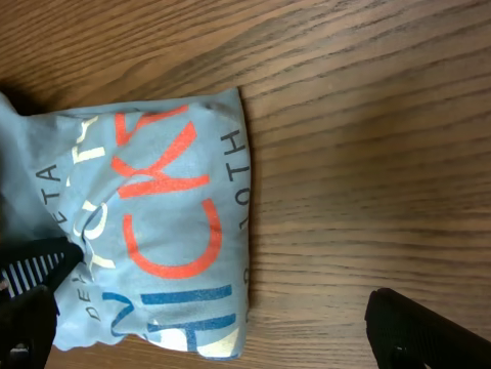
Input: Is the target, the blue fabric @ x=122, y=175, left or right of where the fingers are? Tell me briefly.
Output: Compared with the jaws, the blue fabric @ x=122, y=175 is off to the left.
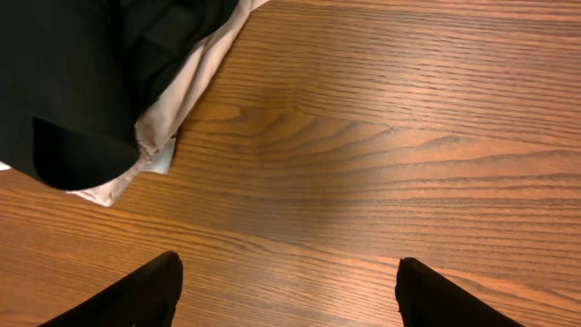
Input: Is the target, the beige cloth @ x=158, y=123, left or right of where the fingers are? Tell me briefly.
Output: Compared with the jaws, the beige cloth @ x=158, y=123 is off to the left.
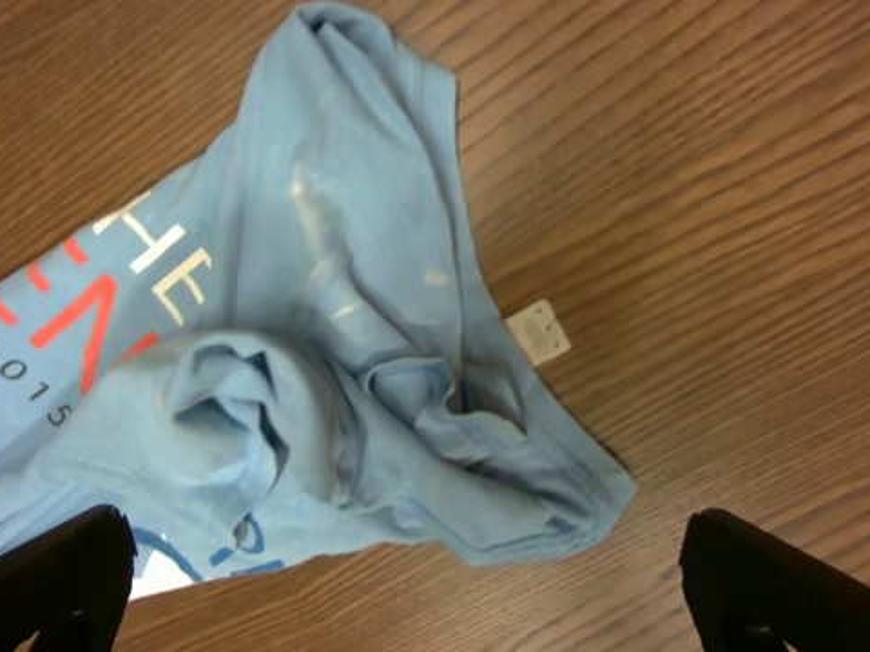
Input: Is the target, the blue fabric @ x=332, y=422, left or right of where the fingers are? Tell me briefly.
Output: Compared with the jaws, the blue fabric @ x=332, y=422 is off to the left.
